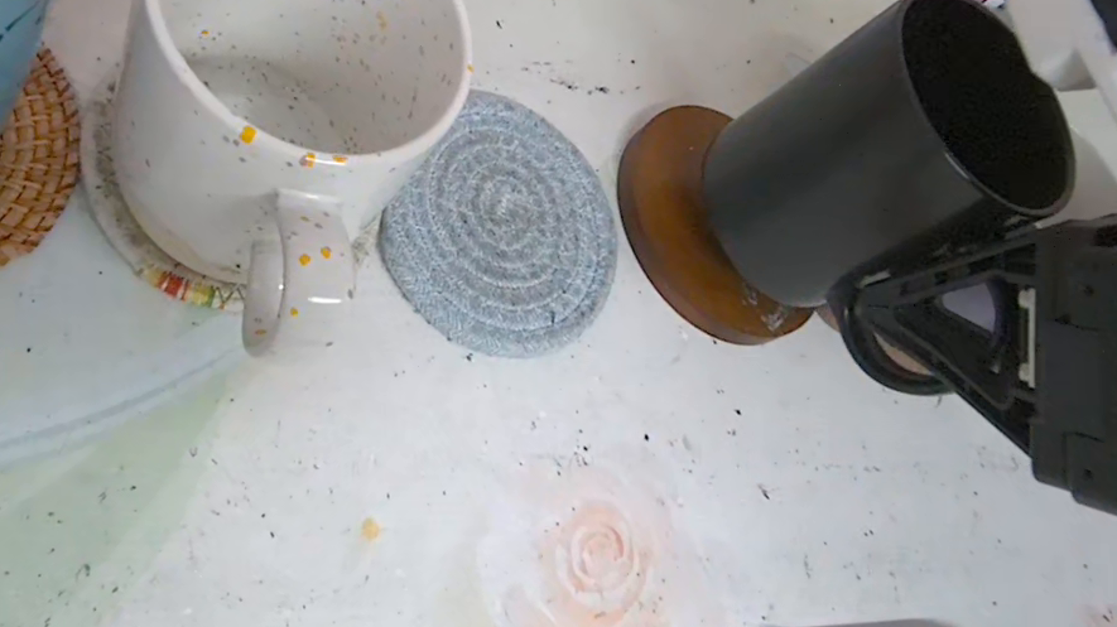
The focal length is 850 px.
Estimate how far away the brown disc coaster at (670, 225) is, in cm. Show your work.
Actual size: about 10.4 cm
Edge pixels: (653, 116), (747, 345)
Size in the image = sqrt((747 - 653)^2 + (345 - 116)^2) = 248 px
Distance from the camera = focal length * actual size / size in the image = 850 * 10.4 / 248 = 35.6 cm
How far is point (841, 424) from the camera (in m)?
0.381
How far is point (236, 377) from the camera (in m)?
0.276
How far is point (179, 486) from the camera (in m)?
0.255
